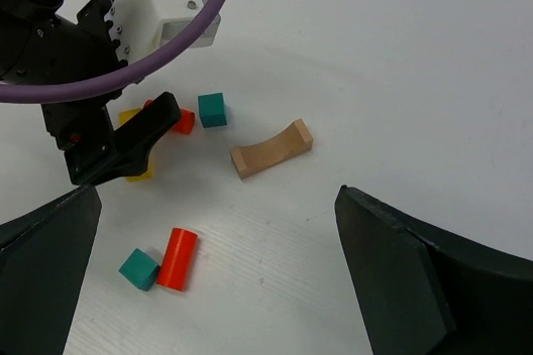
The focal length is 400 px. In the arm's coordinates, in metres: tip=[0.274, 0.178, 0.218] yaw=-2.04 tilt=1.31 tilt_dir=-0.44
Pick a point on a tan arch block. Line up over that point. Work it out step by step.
Tan arch block: pixel (272, 149)
Where the gripper would land: (249, 272)
Error right in the picture: about 0.026 m
Error up in the picture: about 0.111 m
Picture right, in the arm's axes = (cos(yaw), sin(yaw)) = (cos(-2.04), sin(-2.04)) = (-0.452, -0.892)
Picture up, in the arm's axes = (-sin(yaw), cos(yaw)) = (0.892, -0.452)
Move = error right * picture right + error up * picture up = 0.026 * (-0.452, -0.892) + 0.111 * (0.892, -0.452) = (0.087, -0.073) m
Goal = tip + move = (0.274, 0.178) + (0.087, -0.073) = (0.361, 0.105) m
Distance to move = sqrt(0.087^2 + (-0.073)^2) = 0.114 m
Lined up to begin with (within 0.02 m)? 0.114 >= 0.02, so no
